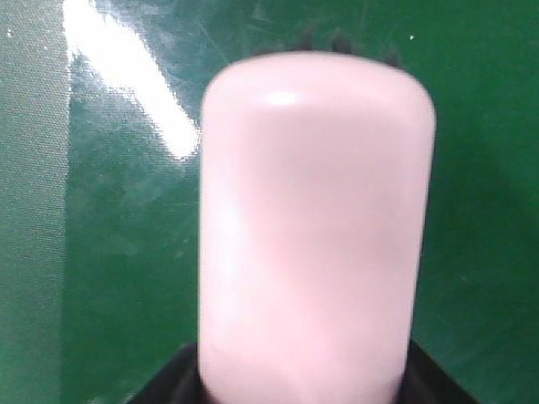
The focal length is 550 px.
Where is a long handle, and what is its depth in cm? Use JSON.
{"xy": [314, 168], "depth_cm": 9.2}
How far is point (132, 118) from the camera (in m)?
0.239
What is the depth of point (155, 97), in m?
0.236
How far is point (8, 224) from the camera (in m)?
0.252
